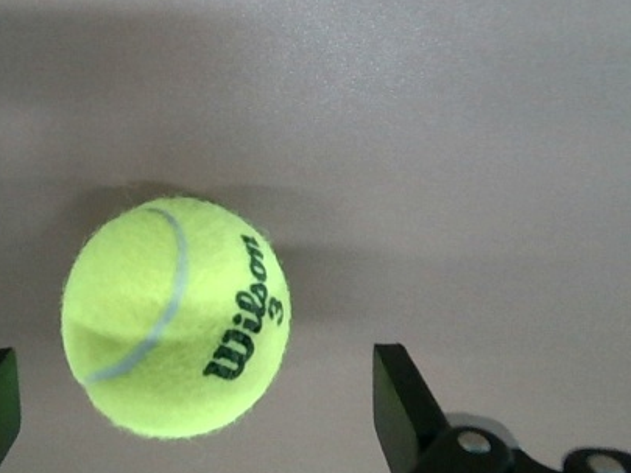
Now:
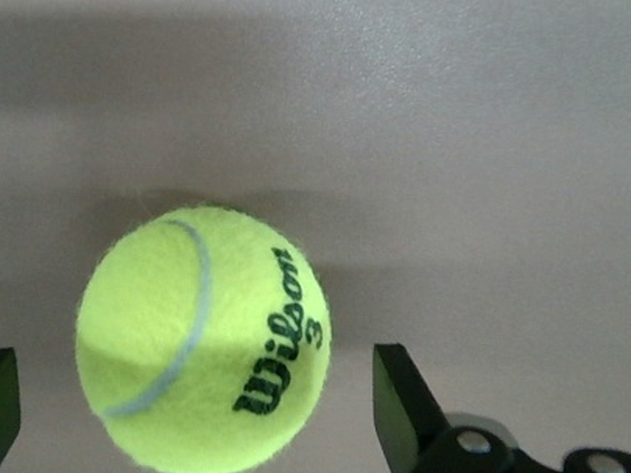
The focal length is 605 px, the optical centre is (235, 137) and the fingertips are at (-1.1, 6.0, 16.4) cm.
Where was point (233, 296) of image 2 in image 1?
[206, 276]
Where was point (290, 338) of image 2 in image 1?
[255, 313]
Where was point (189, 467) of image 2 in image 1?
[161, 427]
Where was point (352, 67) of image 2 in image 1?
[318, 76]
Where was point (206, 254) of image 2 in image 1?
[183, 238]
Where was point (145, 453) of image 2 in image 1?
[123, 414]
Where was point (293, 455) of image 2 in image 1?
[256, 422]
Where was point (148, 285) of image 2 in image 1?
[131, 264]
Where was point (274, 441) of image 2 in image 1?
[239, 404]
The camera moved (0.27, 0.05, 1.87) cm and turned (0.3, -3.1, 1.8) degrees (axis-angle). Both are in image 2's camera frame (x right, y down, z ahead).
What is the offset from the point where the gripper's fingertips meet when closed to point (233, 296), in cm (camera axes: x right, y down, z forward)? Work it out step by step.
Match in image 1: (206, 276)
Lens distortion: small
Without the rotation = (206, 276) rotated by (-0.3, 3.1, -1.8) degrees = (243, 280)
Shift in y = 280 - 296 = -16 px
Pixels from centre = 280 - 137 = 143 px
Depth = (focal length · move down - pixels from centre · move ahead) / shift = (605 · 0.05 - 143 · 1.87) / (-16) = (30.25 - 267.41) / (-16) = -237.16 / (-16) = 14.8 cm
Right of the camera = (x - centre x) · depth / focal length = (233 - 235) · 14.8 / 605 = 0.0 cm
Down from the camera = (y - centre y) · depth / focal length = (296 - 137) · 14.8 / 605 = 3.9 cm
Offset = (right, down, depth) - fingertips = (0.0, 3.9, 14.8) - (-1.1, 6.0, 16.4) = (1.1, -2.1, -1.6) cm
Between the fingers? no
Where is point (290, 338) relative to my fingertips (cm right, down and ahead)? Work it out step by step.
Match in image 1: (255, 313)
Lens distortion: small
Without the rotation = (255, 313) rotated by (-0.3, 3.1, -1.8) degrees = (294, 316)
Shift in y = 316 - 338 = -22 px
Pixels from centre = 316 - 137 = 179 px
Depth = (focal length · move down - pixels from centre · move ahead) / shift = (605 · 0.05 - 179 · 1.87) / (-22) = (30.25 - 334.73) / (-22) = -304.48 / (-22) = 13.8 cm
Right of the camera = (x - centre x) · depth / focal length = (290 - 235) · 13.8 / 605 = 1.3 cm
Down from the camera = (y - centre y) · depth / focal length = (338 - 137) · 13.8 / 605 = 4.6 cm
Offset = (right, down, depth) - fingertips = (1.3, 4.6, 13.8) - (-1.1, 6.0, 16.4) = (2.4, -1.4, -2.6) cm
Between the fingers? maybe
